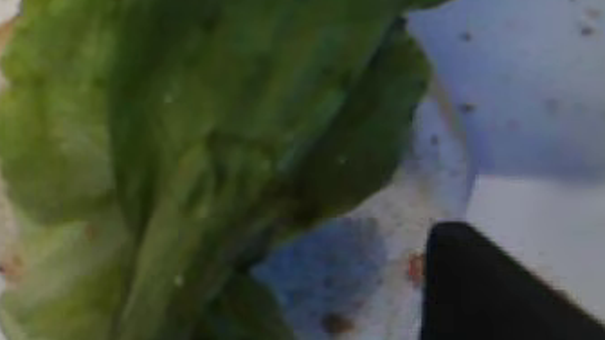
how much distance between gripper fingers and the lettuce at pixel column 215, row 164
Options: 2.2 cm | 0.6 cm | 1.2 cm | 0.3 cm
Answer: 2.2 cm
